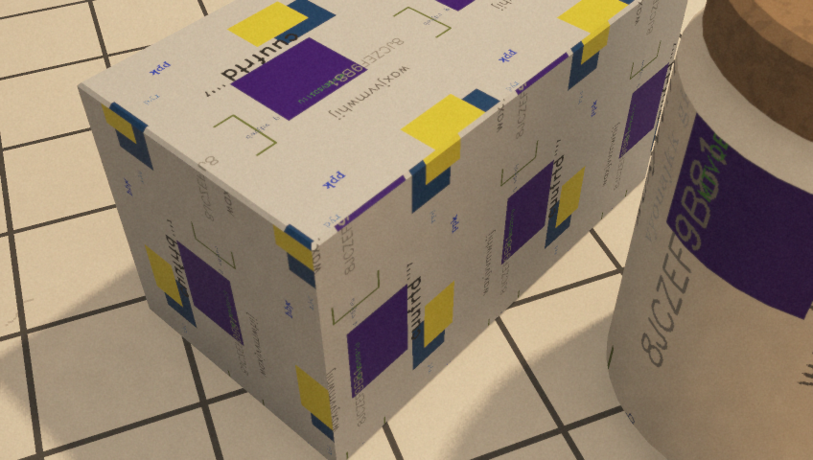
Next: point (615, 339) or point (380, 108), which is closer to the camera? point (380, 108)
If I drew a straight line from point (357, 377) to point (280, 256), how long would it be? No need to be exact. 4 cm
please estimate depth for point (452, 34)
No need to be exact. 20 cm
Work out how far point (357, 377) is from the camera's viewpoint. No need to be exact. 19 cm
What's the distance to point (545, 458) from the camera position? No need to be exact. 21 cm
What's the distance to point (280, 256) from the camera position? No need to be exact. 17 cm
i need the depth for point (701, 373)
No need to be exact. 18 cm
